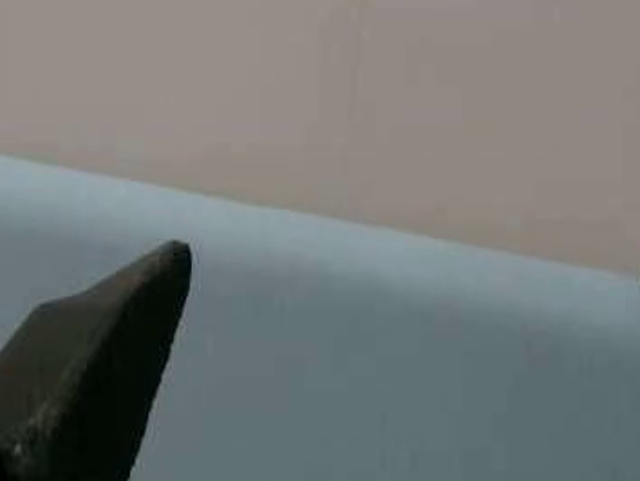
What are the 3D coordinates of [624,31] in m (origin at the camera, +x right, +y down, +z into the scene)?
(0.379, -0.195, 0.702)

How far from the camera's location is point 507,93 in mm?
725

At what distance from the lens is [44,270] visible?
0.635 meters

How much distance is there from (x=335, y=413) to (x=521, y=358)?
0.212 meters

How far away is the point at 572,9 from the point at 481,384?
36.2 cm

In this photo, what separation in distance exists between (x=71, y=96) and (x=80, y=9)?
7.7cm

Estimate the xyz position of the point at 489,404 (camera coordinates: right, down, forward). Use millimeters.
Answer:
(190, 138, 638)

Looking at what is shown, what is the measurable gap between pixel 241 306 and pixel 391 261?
0.170 m

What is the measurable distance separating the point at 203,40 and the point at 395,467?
439mm

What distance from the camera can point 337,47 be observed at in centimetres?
72.3

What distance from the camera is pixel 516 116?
0.730 metres

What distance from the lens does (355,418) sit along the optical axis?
2.122 feet

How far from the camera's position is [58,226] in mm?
632

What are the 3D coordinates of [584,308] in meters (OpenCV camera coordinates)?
(0.299, 0.057, 0.633)

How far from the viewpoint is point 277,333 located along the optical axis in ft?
2.092

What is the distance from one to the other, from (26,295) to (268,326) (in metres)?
0.254

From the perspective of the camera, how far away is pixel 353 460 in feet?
2.142

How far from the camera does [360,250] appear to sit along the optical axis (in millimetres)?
657
